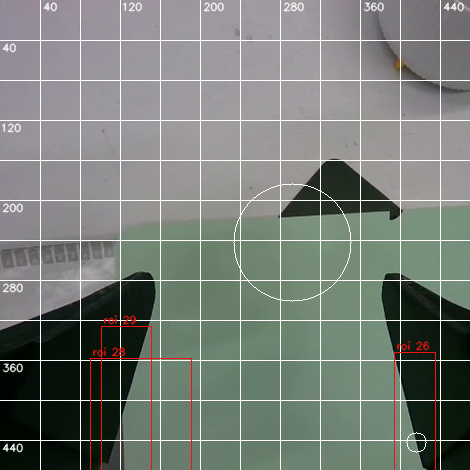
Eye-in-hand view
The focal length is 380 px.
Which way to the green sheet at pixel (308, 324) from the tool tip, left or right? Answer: Should be right.
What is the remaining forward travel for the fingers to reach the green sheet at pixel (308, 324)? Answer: The green sheet at pixel (308, 324) is 4.6 centimeters ahead.
